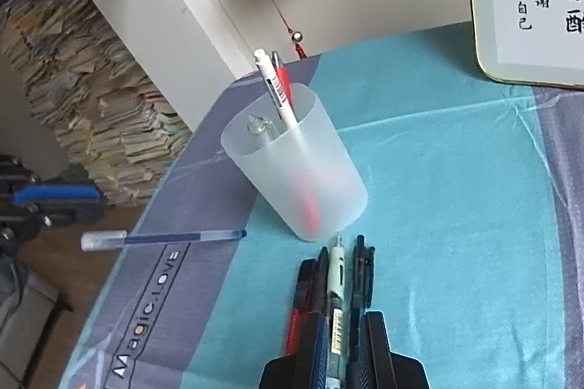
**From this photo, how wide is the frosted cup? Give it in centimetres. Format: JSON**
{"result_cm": 6.5}

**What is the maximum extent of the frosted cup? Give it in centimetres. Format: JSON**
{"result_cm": 11.6}

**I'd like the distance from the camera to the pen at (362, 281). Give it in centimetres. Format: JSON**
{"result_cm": 26.3}

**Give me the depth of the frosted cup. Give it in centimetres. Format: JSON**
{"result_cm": 26.0}

